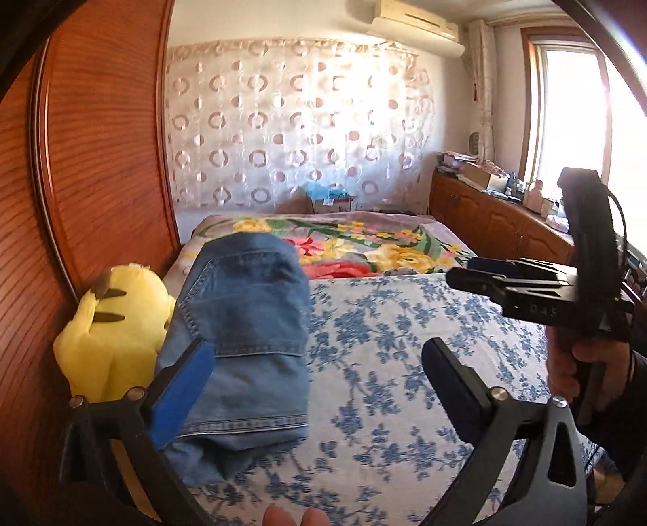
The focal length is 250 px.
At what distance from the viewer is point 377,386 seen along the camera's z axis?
25.6cm

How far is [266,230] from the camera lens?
3.991 feet

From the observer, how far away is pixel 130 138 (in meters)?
0.610

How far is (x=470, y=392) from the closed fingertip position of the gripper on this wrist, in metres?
0.083

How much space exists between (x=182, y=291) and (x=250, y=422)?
0.587 ft

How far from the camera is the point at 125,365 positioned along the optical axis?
355mm

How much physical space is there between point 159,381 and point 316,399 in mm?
201

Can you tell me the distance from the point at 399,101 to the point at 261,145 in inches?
48.47

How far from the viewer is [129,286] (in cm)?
45.3

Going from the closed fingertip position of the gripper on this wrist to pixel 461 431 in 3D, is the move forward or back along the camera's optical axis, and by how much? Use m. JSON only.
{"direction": "back", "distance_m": 0.064}

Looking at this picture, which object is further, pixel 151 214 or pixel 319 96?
pixel 319 96

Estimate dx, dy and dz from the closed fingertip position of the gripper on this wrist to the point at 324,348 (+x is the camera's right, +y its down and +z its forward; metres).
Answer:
(0.010, 0.060, 0.171)

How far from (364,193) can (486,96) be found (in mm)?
1518

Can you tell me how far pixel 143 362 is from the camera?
401 mm

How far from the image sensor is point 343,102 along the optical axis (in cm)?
168.3

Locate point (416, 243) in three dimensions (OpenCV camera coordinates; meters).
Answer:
(0.519, -0.150, 1.236)

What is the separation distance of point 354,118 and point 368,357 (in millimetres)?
2018

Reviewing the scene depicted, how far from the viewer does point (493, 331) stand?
1.059 ft

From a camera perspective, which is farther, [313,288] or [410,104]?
[410,104]

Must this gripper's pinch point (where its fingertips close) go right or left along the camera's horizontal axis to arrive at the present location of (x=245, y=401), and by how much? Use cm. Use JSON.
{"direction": "left", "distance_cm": 5.7}

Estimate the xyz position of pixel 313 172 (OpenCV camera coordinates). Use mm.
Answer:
(-32, -832, 1978)

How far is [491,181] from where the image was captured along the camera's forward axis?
4.769 ft

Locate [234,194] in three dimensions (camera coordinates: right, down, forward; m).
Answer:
(-0.690, -0.655, 1.946)

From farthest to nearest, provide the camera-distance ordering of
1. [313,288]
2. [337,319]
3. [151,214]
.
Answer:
[151,214], [313,288], [337,319]

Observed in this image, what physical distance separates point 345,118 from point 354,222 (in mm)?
1042

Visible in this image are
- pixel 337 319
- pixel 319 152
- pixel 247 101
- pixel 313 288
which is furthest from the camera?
pixel 319 152

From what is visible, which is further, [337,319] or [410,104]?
[410,104]
